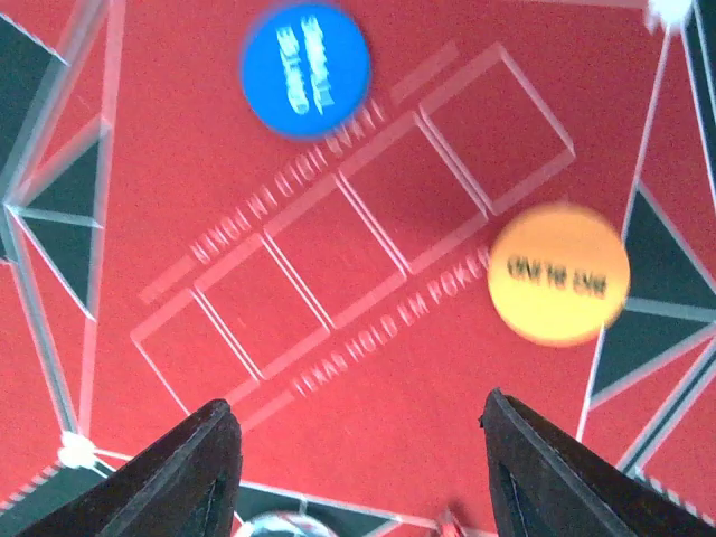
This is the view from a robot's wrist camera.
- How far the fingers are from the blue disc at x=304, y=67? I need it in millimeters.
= 127
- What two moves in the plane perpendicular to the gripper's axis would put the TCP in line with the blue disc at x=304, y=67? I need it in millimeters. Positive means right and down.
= [-21, -68]
